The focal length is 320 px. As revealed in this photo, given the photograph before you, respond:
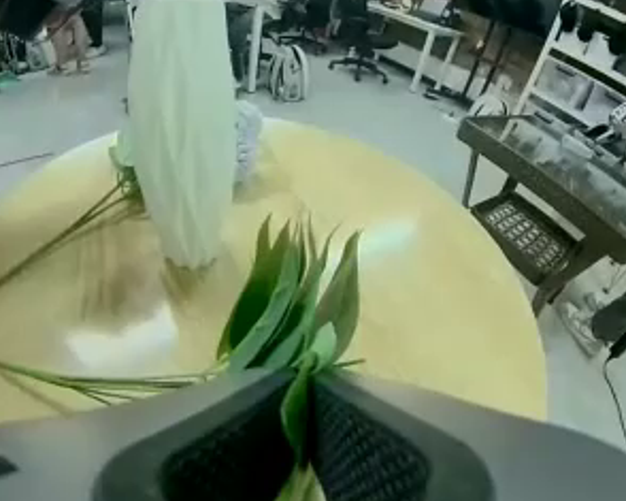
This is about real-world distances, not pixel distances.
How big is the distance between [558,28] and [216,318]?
10.349 ft

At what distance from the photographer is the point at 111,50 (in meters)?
2.741

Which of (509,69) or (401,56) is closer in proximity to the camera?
(509,69)

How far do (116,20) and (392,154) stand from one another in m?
4.795

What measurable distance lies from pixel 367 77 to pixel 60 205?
143.00 inches

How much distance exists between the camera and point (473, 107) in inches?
96.24

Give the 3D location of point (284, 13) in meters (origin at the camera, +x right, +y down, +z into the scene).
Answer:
(-0.261, -2.127, 2.447)

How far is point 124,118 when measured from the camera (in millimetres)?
1840

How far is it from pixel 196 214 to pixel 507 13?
3610mm

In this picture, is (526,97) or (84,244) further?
(526,97)

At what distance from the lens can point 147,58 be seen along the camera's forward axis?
0.139 metres

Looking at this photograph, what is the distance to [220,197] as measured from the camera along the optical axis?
23.2cm

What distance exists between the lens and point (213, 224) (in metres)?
0.247

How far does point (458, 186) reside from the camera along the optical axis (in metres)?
1.993

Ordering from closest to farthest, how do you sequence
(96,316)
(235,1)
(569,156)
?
(96,316) < (569,156) < (235,1)

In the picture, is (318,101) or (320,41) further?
(320,41)

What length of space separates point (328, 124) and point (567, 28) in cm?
211.7

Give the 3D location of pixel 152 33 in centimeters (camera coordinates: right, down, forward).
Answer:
(-8.3, -10.9, 13.2)

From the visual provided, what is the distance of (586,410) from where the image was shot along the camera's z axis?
1.009 m

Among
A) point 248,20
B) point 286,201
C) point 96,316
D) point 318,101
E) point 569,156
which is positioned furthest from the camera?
point 318,101

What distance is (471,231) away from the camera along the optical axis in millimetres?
396

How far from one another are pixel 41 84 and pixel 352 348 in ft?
10.834

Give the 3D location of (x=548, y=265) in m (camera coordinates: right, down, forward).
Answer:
(0.851, 0.072, 1.025)
